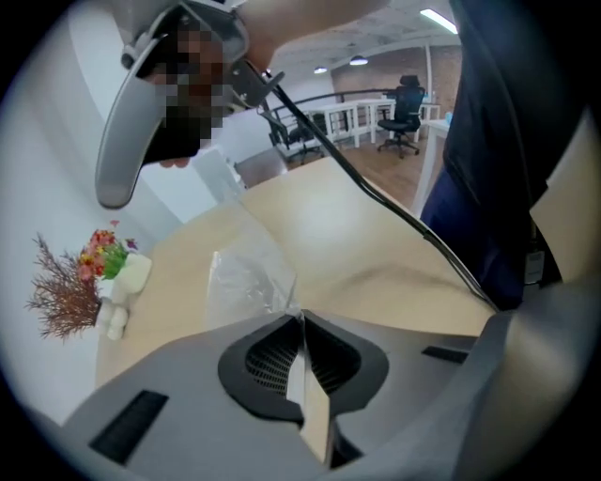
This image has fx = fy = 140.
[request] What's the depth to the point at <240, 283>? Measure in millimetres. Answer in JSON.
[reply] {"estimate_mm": 187}
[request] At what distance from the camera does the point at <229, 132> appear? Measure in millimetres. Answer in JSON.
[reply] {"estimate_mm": 2751}
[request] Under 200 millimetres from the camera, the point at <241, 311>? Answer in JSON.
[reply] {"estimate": true}
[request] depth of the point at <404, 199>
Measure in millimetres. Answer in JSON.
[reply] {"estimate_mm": 1197}
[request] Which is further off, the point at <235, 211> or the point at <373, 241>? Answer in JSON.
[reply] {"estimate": "point at <235, 211>"}
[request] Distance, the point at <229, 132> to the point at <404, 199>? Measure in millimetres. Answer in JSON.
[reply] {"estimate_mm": 3803}
